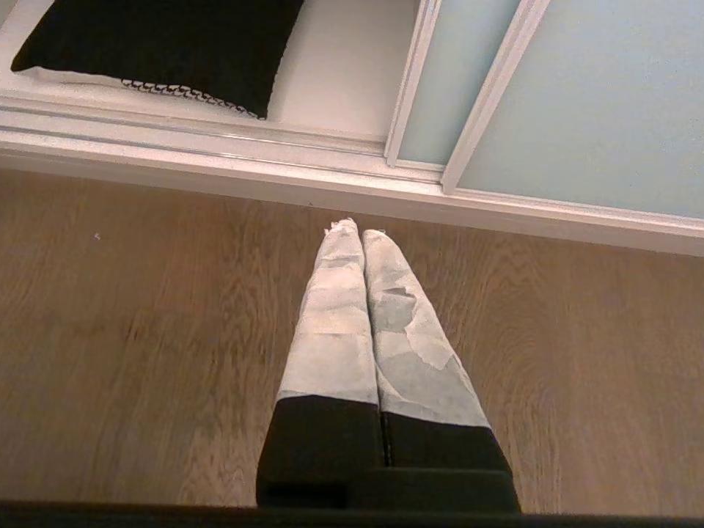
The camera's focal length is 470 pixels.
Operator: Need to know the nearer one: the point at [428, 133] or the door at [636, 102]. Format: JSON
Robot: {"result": "door at [636, 102]"}
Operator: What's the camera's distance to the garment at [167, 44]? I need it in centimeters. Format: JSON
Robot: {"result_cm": 72.8}
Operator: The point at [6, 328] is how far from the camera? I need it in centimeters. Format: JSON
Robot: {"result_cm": 67.1}
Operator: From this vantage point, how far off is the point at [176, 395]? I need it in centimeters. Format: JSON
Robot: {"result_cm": 66.1}
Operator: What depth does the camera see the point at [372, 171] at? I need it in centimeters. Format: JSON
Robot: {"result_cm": 77.7}
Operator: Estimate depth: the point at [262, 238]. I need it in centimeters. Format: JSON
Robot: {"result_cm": 78.2}
